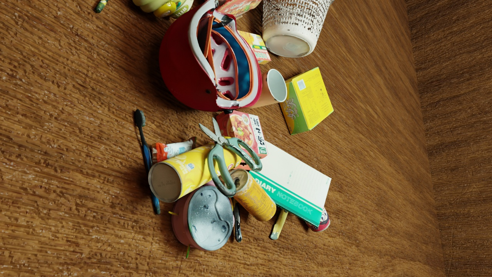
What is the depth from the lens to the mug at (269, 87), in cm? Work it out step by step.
Edge pixels: (273, 68), (244, 110)
True size parallel to the image plane ≈ 12.0 cm
Apparent size = √((273 - 244)² + (110 - 68)²) = 51 px
Focal length ≈ 350 px
Distance from the camera = focal length · true size / apparent size = 350 · 12.0 / 51 = 82.4 cm
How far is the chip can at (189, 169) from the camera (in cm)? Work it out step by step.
Edge pixels: (153, 193), (230, 151)
True size parallel to the image plane ≈ 16.5 cm
Apparent size = √((230 - 153)² + (193 - 151)²) = 88 px
Distance from the camera = focal length · true size / apparent size = 350 · 16.5 / 88 = 65.6 cm
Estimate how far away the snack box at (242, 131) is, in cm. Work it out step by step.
Edge pixels: (215, 117), (266, 148)
True size parallel to the image plane ≈ 13.8 cm
Apparent size = √((266 - 215)² + (148 - 117)²) = 60 px
Distance from the camera = focal length · true size / apparent size = 350 · 13.8 / 60 = 80.5 cm
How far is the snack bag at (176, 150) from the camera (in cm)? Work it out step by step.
Edge pixels: (151, 154), (196, 139)
True size parallel to the image plane ≈ 8.9 cm
Apparent size = √((196 - 151)² + (154 - 139)²) = 47 px
Distance from the camera = focal length · true size / apparent size = 350 · 8.9 / 47 = 66.3 cm
